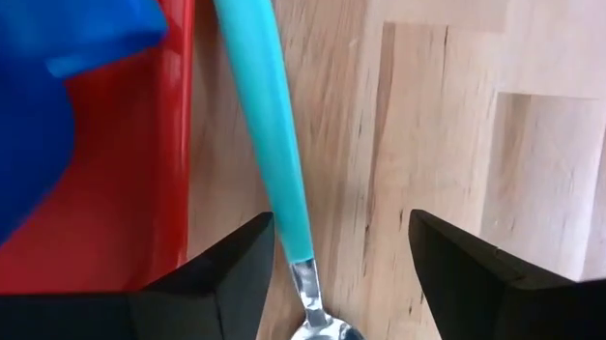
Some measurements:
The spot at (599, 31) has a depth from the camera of 11.7 centimetres.
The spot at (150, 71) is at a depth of 11.4 centimetres.
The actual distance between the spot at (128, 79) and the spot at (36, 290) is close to 9.0 centimetres.
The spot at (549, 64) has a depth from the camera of 11.8 centimetres.
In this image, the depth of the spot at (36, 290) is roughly 12.4 centimetres.
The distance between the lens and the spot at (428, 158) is 12.2 centimetres.
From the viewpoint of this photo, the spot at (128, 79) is 11.5 centimetres away.
